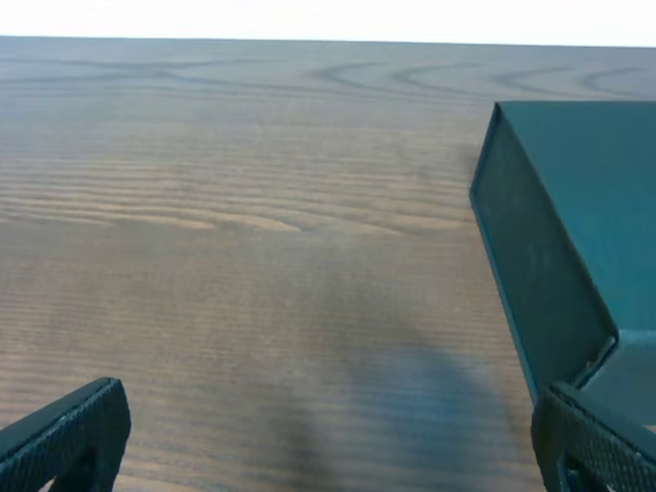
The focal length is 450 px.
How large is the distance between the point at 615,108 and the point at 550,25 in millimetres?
349

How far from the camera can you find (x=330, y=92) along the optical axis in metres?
0.47

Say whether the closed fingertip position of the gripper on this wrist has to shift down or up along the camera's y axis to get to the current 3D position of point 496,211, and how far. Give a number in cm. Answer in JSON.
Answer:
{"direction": "up", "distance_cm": 5.6}

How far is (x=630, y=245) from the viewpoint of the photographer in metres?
0.20

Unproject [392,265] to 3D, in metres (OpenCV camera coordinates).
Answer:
(0.043, 0.013, 0.299)

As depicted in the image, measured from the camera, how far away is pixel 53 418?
7.3 centimetres

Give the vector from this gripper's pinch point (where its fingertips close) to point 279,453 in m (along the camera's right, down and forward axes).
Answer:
(-0.022, 0.067, 0.120)

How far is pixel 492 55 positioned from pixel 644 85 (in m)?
0.17

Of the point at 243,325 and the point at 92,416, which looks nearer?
the point at 92,416

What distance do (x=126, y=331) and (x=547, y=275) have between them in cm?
23.6

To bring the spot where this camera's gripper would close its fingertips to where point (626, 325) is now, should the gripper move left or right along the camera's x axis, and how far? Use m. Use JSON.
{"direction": "right", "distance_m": 0.115}

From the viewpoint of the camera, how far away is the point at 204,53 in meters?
0.54

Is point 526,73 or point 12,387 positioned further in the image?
point 526,73

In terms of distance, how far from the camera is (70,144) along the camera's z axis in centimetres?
39.9

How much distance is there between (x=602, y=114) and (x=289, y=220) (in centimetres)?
21.6

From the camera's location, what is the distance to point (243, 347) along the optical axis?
10.06 inches

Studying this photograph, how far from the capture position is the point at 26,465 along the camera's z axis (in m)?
0.07

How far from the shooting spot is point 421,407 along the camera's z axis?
0.23m

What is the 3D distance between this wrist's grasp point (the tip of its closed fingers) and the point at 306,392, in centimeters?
14.9

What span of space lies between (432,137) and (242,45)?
0.29m

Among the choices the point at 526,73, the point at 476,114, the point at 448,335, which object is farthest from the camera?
the point at 526,73

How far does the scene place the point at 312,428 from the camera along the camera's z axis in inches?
8.81

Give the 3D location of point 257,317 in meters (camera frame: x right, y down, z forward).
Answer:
(-0.043, 0.044, 0.270)

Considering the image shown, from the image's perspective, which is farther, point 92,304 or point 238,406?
point 92,304

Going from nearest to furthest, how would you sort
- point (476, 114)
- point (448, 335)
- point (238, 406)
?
point (238, 406) → point (448, 335) → point (476, 114)

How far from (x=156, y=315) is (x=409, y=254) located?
169 millimetres

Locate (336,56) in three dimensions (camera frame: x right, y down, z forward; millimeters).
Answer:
(10, -226, 530)
